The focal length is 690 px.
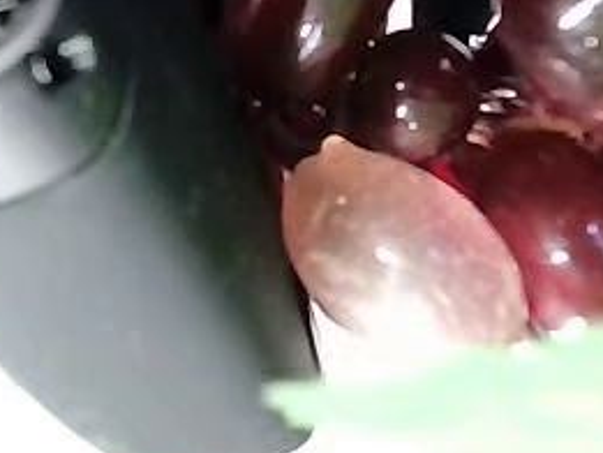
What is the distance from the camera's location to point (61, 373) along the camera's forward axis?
0.082 meters

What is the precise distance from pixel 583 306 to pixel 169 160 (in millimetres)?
51

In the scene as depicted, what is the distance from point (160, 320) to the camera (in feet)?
0.256

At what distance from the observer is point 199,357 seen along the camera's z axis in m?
0.085

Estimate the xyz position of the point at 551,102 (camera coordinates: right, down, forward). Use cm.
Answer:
(2.7, -1.4, 7.7)

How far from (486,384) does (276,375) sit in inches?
1.04

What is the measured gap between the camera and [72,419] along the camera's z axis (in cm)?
9.2

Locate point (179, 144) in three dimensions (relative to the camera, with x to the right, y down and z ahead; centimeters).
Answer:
(-1.2, -0.8, 6.7)

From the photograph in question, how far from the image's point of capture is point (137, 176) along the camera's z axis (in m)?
0.064

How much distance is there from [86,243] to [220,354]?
2.6cm

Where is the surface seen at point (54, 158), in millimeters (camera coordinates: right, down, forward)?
(-21, -6, 59)

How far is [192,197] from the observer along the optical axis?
0.235 feet

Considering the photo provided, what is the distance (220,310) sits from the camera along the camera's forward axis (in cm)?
8.2

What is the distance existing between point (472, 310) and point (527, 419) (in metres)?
0.018

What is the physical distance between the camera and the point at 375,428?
3.82 inches

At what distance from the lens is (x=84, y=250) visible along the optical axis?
2.64 inches

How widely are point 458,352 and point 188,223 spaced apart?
38mm
